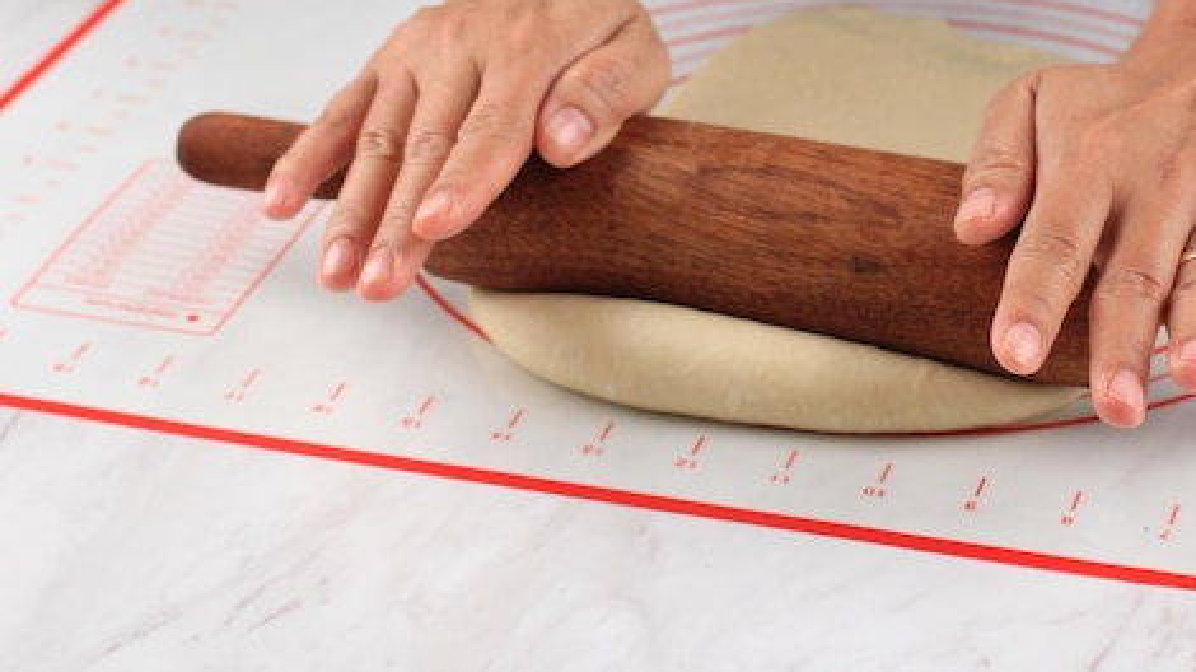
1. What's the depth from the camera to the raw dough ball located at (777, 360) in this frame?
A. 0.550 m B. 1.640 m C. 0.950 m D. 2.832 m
C
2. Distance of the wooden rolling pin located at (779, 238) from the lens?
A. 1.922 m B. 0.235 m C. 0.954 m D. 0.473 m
C
